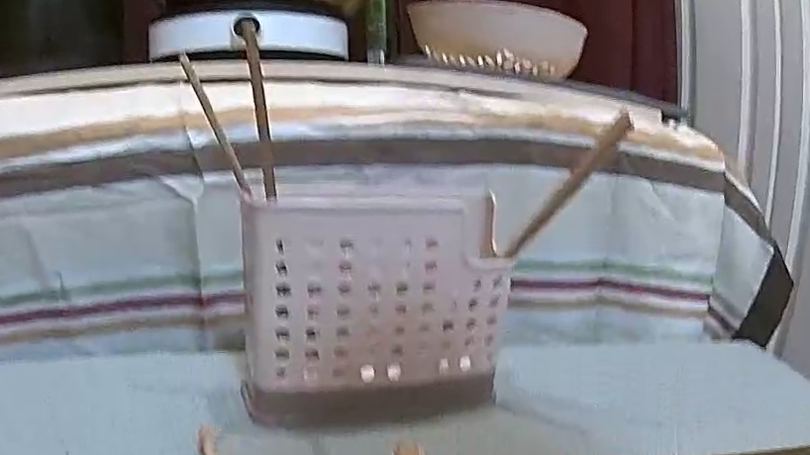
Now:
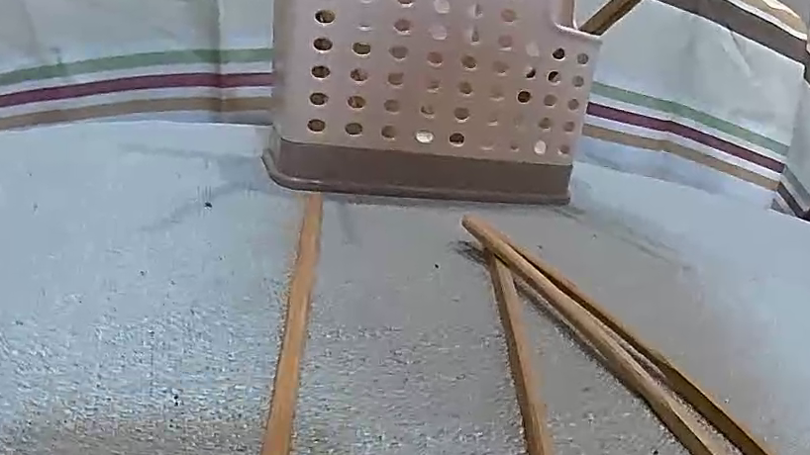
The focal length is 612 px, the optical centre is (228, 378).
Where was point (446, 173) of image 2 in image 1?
[387, 399]
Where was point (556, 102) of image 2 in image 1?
[477, 324]
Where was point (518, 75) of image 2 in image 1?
[442, 311]
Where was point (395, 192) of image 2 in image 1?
[346, 420]
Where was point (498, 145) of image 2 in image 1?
[429, 370]
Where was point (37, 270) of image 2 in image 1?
out of view
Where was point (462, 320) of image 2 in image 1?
out of view
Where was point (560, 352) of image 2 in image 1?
out of view
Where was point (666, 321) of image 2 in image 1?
out of view
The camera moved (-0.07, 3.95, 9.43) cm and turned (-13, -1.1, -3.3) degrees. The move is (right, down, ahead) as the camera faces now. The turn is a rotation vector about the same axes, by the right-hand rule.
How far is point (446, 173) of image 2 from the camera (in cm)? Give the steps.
Same point in image 1: (387, 399)
Lens distortion: too large to triangulate
Depth by eye ≈ 30.0 cm
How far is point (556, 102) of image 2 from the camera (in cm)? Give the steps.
Same point in image 1: (477, 324)
Lens distortion: too large to triangulate
Depth by eye ≈ 28.0 cm
